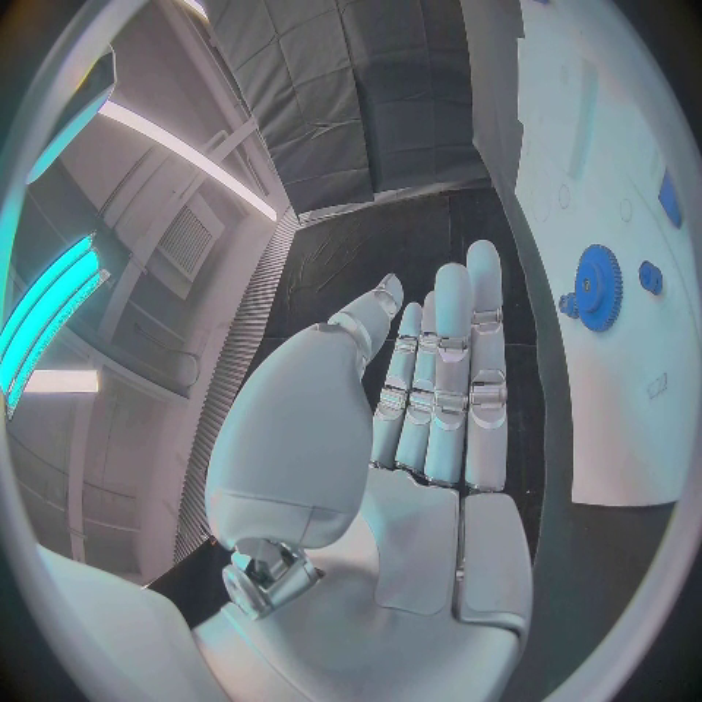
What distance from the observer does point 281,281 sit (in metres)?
1.278

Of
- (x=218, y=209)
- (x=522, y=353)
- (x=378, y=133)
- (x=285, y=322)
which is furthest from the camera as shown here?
(x=218, y=209)

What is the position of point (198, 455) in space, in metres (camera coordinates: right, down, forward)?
(-1.285, 0.677, 1.261)

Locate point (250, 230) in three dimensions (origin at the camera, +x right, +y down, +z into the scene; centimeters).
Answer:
(-109.0, -102.6, 178.5)

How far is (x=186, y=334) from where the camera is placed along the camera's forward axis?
161.5cm

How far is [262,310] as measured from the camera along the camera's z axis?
1.368m

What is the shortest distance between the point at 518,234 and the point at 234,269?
2129 mm

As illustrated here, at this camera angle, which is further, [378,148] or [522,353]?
[378,148]

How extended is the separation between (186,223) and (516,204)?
2226mm

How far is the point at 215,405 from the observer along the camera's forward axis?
134.7cm

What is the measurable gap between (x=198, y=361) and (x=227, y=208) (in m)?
1.324

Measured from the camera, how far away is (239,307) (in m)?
1.582

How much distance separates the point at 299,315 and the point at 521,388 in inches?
42.36

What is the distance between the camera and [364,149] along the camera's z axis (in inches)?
32.89

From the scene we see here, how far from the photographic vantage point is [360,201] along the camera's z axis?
1070mm

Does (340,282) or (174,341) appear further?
(174,341)

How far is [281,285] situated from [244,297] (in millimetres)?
565

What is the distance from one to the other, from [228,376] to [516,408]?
5.662 ft

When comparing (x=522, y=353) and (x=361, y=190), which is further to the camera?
(x=361, y=190)

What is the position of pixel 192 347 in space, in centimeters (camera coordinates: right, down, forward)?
(-165.3, -4.2, 164.0)

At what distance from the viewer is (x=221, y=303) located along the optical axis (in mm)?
1675

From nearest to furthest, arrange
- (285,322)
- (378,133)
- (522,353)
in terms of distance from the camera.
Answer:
(522,353) → (378,133) → (285,322)

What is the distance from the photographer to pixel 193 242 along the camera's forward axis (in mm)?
1424
